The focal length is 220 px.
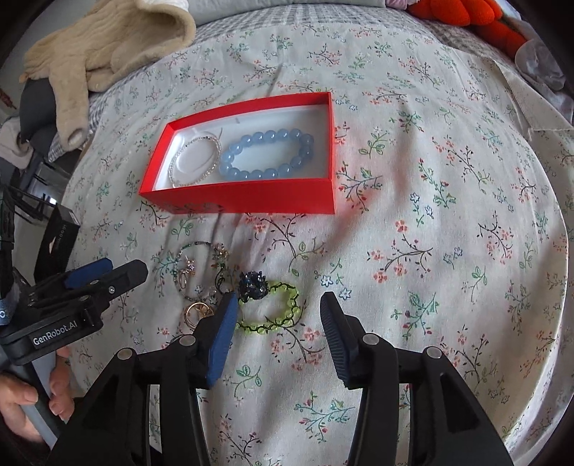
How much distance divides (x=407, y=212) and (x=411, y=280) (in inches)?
2.23

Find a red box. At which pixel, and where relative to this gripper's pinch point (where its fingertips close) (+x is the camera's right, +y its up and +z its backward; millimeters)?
[250, 195], offset (-24, 72, -37)

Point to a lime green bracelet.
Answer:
(283,312)

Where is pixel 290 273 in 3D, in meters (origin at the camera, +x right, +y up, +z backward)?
(0.008, -0.025, -0.177)

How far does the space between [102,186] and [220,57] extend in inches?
12.87

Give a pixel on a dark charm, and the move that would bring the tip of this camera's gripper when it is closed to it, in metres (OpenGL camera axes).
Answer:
(253, 284), offset (-0.022, 0.004, -0.034)

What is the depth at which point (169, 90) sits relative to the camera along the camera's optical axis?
14.05 inches

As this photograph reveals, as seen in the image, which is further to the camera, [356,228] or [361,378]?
[356,228]

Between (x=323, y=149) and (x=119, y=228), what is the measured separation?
270mm

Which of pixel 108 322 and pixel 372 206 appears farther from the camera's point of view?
pixel 108 322

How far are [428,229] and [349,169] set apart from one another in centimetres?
9.2

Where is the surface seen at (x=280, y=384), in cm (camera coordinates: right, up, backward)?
(-0.1, -11.0, -14.6)

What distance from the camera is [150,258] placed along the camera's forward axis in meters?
0.223

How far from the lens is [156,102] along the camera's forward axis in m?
0.352

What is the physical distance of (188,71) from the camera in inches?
12.95

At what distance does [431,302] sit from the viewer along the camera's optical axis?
143 mm

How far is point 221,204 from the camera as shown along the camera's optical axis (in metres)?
0.192

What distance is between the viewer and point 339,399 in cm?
13.3

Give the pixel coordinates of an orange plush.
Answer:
(466, 14)

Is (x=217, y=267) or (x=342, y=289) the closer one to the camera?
(x=342, y=289)

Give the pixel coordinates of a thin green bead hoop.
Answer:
[179,258]

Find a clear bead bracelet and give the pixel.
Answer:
[195, 159]

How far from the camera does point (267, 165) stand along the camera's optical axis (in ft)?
0.554
